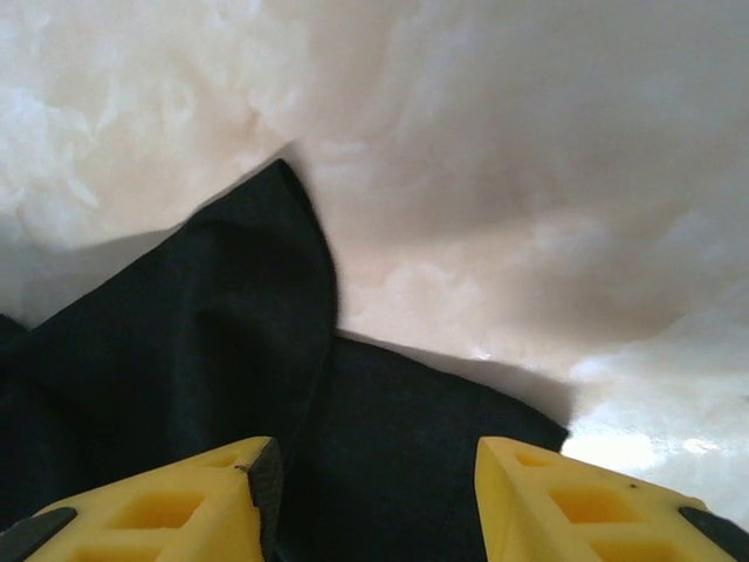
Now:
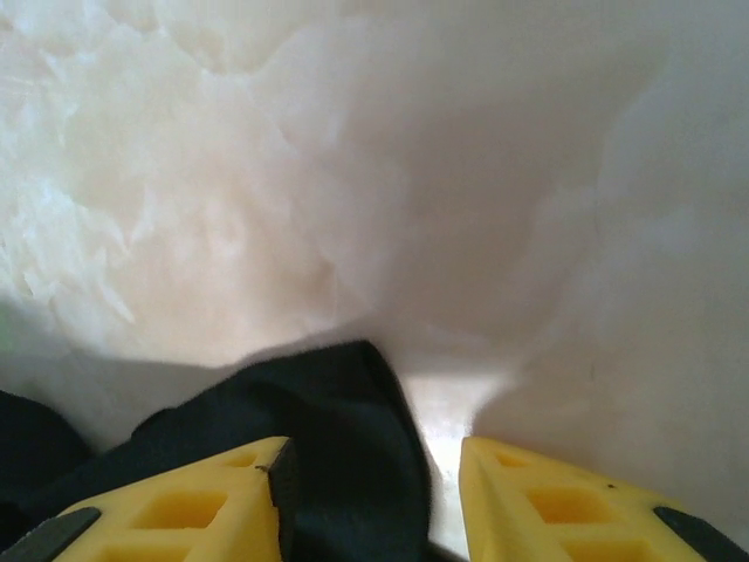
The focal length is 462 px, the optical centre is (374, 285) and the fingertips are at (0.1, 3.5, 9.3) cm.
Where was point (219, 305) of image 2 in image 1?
[172, 169]
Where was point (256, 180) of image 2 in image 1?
[200, 55]
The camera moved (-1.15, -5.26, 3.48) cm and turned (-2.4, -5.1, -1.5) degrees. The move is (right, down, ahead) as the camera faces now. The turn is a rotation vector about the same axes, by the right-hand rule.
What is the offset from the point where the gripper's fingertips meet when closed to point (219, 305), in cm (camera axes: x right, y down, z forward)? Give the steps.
Match in image 1: (172, 169)
Lens distortion: small
Without the rotation = (172, 169) rotated by (2.4, 5.1, 1.5) degrees = (221, 148)
Parallax in y = 148 - 305 = -157 px
Pixels from centre = 148 - 285 = -137 px
Depth = (focal length * move down - pixels from centre * move ahead) / parallax = (462 * (-5.26) - (-137) * 3.48) / (-157) = (-2430.12 - (-476.76)) / (-157) = -1953.36 / (-157) = 12.4 cm
Right of the camera = (x - centre x) * depth / focal length = (219 - 374) * 12.4 / 462 = -4.2 cm
Down from the camera = (y - centre y) * depth / focal length = (305 - 285) * 12.4 / 462 = 0.5 cm
From the fingertips = (right, down, depth) - fingertips = (-4.2, 0.5, 12.4) - (0.1, 3.5, 9.3) = (-4.3, -3.0, 3.1) cm
Between the fingers? no
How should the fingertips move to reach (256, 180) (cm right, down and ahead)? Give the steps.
Match in image 1: (200, 55)
Lens distortion: small
Without the rotation = (200, 55) rotated by (2.4, 5.1, 1.5) degrees = (249, 33)
Parallax in y = 33 - 180 = -147 px
Pixels from centre = 33 - 285 = -252 px
Depth = (focal length * move down - pixels from centre * move ahead) / parallax = (462 * (-5.26) - (-252) * 3.48) / (-147) = (-2430.12 - (-876.96)) / (-147) = -1553.16 / (-147) = 10.6 cm
Right of the camera = (x - centre x) * depth / focal length = (256 - 374) * 10.6 / 462 = -2.7 cm
Down from the camera = (y - centre y) * depth / focal length = (180 - 285) * 10.6 / 462 = -2.4 cm
From the fingertips = (right, down, depth) - fingertips = (-2.7, -2.4, 10.6) - (0.1, 3.5, 9.3) = (-2.8, -5.9, 1.3) cm
Between the fingers? no
